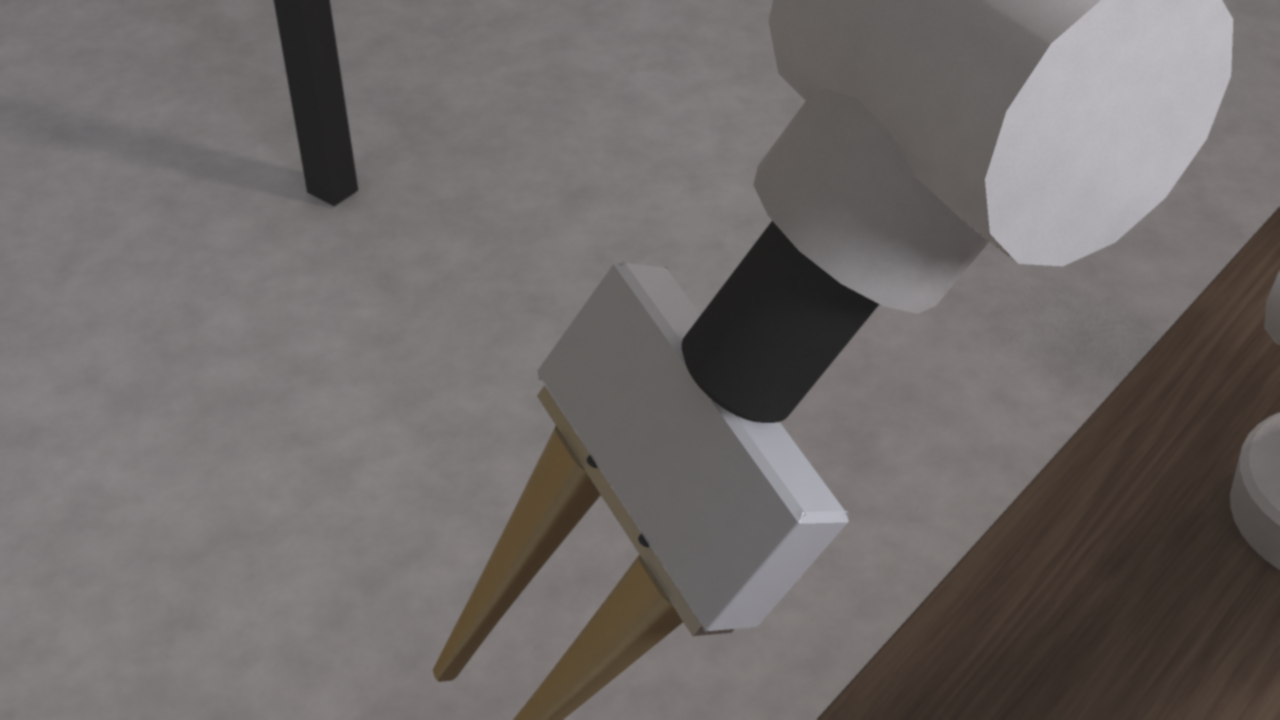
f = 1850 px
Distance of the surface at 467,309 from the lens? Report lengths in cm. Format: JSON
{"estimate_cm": 211}

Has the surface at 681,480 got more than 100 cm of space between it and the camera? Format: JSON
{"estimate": false}

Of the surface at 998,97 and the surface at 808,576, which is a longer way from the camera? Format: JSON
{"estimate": "surface at 808,576"}

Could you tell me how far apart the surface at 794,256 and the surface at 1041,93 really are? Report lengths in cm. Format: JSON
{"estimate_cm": 10}

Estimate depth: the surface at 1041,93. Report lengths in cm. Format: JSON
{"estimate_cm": 46}

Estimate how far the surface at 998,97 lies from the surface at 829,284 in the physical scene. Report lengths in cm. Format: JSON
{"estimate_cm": 9}

